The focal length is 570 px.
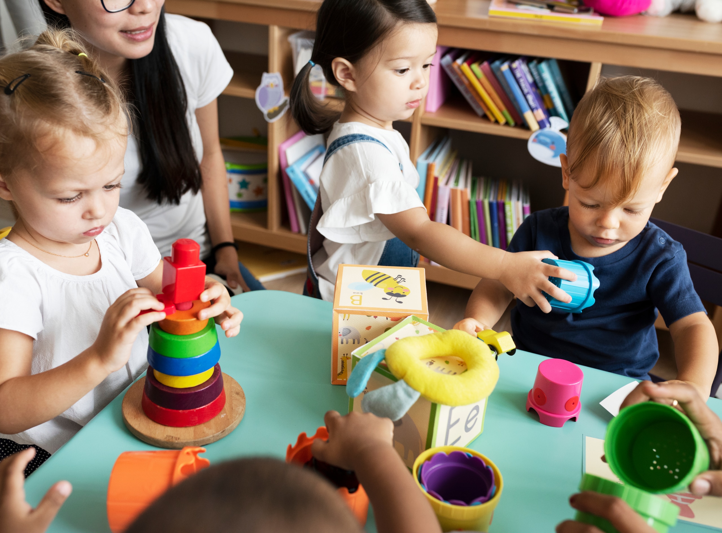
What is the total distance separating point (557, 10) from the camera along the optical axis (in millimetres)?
1801

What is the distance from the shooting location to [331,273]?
127 centimetres

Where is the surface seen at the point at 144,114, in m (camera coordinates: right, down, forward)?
(-0.50, -0.35, 1.32)

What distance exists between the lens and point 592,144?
0.93m

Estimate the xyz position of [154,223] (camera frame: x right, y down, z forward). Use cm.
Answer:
(-54, -11, 149)

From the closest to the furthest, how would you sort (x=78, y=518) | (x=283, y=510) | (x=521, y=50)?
1. (x=283, y=510)
2. (x=78, y=518)
3. (x=521, y=50)

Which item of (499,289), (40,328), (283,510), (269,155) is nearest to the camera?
(283,510)

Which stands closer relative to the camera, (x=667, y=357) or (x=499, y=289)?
(x=499, y=289)

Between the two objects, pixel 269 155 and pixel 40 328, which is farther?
pixel 269 155

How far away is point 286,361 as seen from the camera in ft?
2.86

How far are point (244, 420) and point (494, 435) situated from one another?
0.33 m

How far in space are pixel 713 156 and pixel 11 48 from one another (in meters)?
1.86

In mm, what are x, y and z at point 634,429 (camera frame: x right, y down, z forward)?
(287, 171, 603)

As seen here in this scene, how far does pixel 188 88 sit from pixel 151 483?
117 centimetres

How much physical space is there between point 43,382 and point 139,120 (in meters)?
0.80

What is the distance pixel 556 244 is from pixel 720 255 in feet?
1.16

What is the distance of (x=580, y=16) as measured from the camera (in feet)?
5.77

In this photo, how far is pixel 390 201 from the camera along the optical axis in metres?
1.10

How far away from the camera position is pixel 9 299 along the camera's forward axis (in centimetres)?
76

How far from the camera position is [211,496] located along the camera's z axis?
384 millimetres

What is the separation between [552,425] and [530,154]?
168 cm

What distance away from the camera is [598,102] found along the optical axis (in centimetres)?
96

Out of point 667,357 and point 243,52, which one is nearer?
point 667,357
